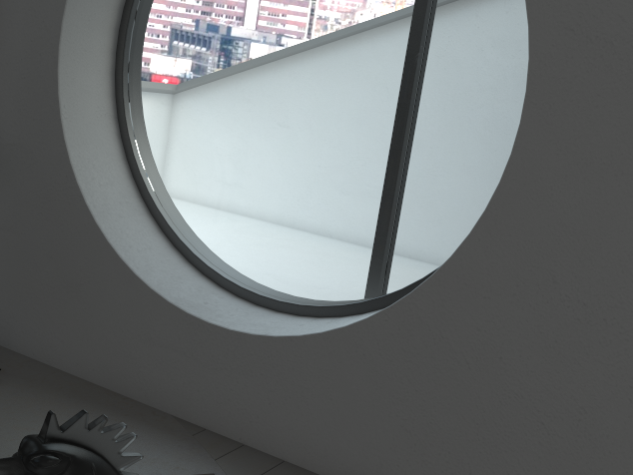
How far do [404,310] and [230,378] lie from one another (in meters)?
0.57

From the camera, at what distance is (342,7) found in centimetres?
3295

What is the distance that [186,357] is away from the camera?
101 inches

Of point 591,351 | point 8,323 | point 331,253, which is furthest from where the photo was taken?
point 331,253

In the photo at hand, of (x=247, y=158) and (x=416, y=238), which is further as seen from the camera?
(x=416, y=238)

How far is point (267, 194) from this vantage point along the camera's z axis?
75.0 ft

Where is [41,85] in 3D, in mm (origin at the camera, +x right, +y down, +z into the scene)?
(-865, -479, 2745)

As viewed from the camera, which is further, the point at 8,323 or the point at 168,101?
the point at 168,101

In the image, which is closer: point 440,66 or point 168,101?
point 168,101

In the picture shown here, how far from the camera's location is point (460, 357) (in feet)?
7.09

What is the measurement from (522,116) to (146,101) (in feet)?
69.3

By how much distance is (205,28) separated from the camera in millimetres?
32238

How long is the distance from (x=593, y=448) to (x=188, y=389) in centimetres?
112

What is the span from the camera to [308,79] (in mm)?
22572

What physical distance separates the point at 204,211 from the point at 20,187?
20.0 metres

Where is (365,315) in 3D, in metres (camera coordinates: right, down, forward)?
(0.14, 0.21, 2.45)

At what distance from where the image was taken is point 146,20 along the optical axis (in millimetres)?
19439

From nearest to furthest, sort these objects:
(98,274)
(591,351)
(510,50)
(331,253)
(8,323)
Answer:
(591,351)
(98,274)
(8,323)
(331,253)
(510,50)

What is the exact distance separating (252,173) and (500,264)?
20931 millimetres

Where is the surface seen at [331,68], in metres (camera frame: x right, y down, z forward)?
(0.40, -4.34, 22.49)

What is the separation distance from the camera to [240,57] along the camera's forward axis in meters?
32.8

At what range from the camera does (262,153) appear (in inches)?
898

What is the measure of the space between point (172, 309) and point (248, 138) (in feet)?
67.2
